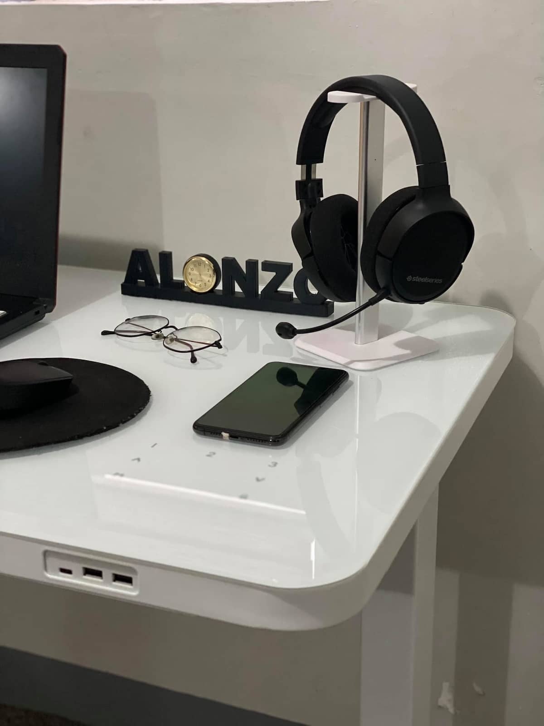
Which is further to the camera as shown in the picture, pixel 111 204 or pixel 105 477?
pixel 111 204

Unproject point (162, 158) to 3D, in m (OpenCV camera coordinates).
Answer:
(-0.16, -0.30, 1.25)

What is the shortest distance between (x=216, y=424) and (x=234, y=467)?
7 centimetres

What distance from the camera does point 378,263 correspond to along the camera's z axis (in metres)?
0.85

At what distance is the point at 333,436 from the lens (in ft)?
2.47

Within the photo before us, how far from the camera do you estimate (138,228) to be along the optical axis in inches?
51.4

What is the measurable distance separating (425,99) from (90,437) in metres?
0.64

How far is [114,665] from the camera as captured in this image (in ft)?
5.01

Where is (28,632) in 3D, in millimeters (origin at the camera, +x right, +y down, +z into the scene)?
(-452, 500, 1572)

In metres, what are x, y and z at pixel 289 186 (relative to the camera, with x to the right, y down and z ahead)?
(0.02, -0.25, 1.20)

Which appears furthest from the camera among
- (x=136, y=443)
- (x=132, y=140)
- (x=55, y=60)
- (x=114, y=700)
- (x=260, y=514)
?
(x=114, y=700)

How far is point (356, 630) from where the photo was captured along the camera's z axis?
53.2 inches

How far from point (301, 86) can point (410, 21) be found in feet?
0.54

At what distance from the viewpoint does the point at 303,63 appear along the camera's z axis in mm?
1136

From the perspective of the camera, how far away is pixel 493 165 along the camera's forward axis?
109 cm

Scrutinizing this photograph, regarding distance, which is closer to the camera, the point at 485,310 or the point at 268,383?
the point at 268,383

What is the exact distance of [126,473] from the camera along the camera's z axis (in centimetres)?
69

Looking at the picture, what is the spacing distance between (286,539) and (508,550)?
753mm

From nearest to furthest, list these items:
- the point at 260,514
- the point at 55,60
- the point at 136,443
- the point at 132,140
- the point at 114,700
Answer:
1. the point at 260,514
2. the point at 136,443
3. the point at 55,60
4. the point at 132,140
5. the point at 114,700

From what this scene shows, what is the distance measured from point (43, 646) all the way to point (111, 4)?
43.9 inches

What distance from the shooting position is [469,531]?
126 centimetres

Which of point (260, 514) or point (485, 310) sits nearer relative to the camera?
point (260, 514)

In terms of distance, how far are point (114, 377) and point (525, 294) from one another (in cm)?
57
